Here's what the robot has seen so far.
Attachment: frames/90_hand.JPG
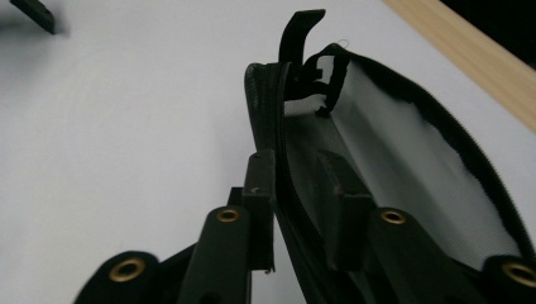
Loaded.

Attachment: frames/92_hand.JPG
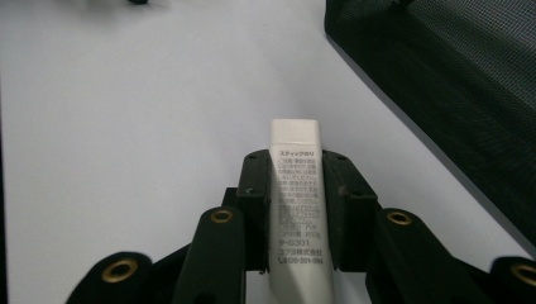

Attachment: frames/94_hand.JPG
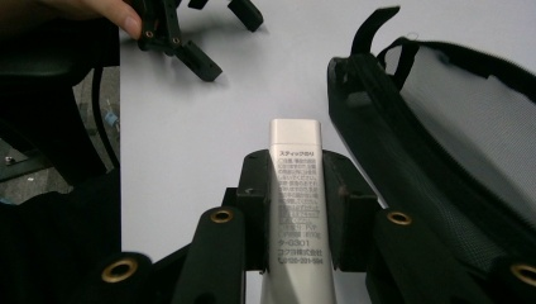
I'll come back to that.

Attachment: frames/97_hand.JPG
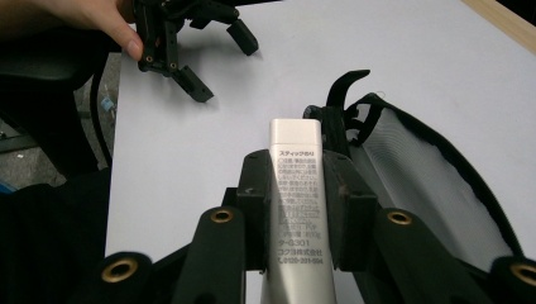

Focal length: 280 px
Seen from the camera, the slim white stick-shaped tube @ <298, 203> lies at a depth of 9.1 centimetres.
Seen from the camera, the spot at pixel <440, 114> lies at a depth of 28.8 centimetres.
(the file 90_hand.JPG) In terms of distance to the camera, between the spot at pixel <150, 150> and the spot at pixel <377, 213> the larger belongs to the spot at pixel <150, 150>.
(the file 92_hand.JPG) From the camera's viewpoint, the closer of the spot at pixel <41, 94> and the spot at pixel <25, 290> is the spot at pixel <25, 290>.
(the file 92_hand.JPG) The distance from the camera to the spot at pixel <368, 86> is 14.1 centimetres.
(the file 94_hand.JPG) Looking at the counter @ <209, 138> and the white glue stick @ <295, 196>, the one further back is the counter.
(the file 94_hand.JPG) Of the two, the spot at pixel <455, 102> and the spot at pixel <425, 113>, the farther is the spot at pixel <425, 113>.
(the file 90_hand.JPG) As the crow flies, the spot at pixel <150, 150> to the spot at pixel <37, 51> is 18.1 centimetres.
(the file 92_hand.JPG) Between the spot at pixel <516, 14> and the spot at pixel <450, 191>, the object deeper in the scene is the spot at pixel <516, 14>.
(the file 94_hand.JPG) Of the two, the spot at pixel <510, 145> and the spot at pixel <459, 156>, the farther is the spot at pixel <459, 156>.
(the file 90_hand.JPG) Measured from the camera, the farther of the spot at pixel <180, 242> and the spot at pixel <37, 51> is the spot at pixel <37, 51>.
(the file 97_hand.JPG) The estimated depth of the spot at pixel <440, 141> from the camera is 16.7 centimetres.
